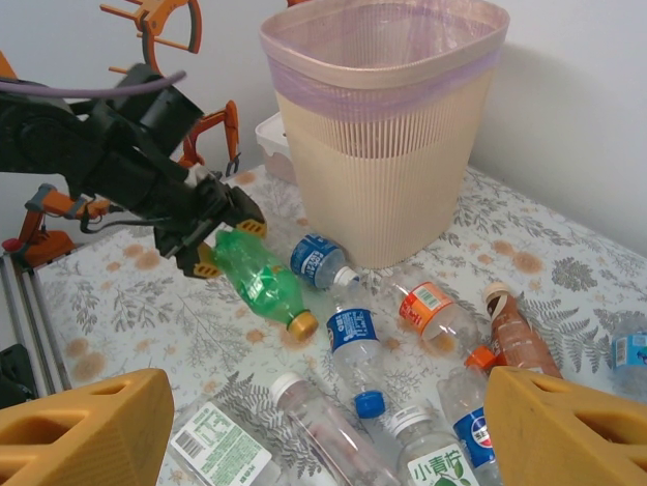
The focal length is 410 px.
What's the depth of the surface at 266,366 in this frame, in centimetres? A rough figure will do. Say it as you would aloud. fifty centimetres
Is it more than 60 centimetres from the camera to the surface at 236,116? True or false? true
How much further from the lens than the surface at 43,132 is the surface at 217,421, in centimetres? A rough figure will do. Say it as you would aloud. ten centimetres
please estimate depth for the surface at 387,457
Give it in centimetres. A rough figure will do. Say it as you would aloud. forty-one centimetres
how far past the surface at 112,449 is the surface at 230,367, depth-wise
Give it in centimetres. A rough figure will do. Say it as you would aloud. forty-three centimetres
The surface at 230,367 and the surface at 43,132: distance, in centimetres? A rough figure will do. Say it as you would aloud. thirty-two centimetres
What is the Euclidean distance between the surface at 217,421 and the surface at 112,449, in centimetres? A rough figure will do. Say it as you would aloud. thirty-eight centimetres
